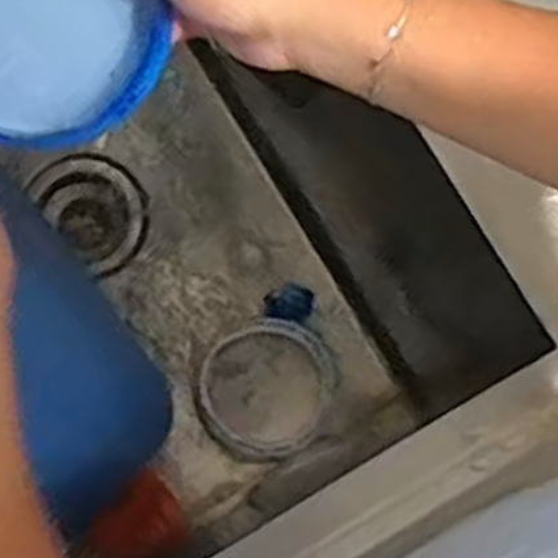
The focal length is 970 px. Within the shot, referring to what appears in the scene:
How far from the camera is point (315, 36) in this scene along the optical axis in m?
0.403

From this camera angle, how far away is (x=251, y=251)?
0.881 metres

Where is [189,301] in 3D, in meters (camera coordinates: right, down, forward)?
(-0.081, 0.020, 0.872)

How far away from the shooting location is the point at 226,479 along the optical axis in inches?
32.91

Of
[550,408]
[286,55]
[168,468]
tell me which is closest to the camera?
[286,55]

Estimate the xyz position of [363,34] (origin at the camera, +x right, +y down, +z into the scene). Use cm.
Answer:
(3.4, -9.9, 39.6)

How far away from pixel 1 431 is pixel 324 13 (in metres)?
0.208

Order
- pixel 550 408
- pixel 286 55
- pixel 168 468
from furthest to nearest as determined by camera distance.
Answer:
pixel 168 468 > pixel 550 408 > pixel 286 55

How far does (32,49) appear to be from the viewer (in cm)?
44.4

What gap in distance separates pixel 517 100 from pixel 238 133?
1.693ft

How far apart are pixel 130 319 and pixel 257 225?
0.471 ft

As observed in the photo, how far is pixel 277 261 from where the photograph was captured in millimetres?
875

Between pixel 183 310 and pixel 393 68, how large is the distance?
499mm

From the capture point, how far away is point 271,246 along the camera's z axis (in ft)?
2.880

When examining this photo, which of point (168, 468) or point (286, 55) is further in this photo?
point (168, 468)

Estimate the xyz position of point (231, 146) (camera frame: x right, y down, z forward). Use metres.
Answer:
(-0.044, -0.122, 0.886)

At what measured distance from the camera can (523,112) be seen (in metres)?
0.393

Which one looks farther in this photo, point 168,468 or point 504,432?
point 168,468

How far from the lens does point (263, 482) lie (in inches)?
32.78

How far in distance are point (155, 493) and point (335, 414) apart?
17.0 centimetres

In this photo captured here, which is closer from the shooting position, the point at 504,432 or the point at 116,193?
the point at 504,432

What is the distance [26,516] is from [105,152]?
1.947 ft

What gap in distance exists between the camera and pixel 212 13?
1.353 ft
